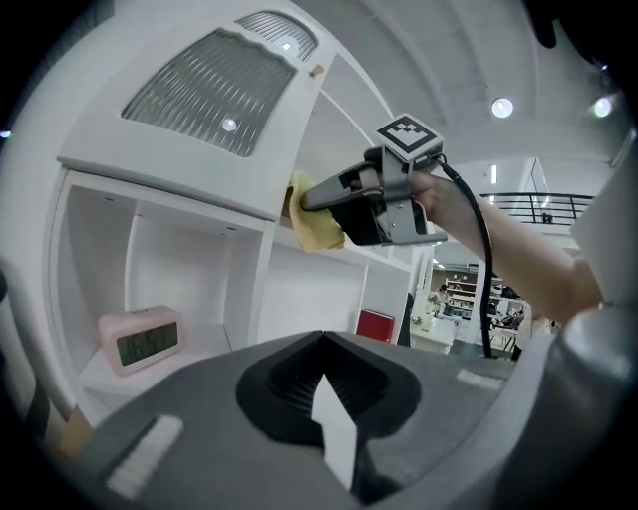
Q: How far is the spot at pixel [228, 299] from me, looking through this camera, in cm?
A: Its depth is about 32.3 centimetres.
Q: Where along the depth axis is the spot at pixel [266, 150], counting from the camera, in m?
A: Roughly 0.165 metres from the viewpoint.
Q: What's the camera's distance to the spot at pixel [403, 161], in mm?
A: About 127 millimetres.
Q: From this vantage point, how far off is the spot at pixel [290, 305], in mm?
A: 538 millimetres, roughly.
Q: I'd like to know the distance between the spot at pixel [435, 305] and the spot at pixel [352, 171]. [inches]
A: That's roughly 93.6 inches.
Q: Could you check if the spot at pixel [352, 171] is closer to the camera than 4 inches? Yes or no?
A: No.
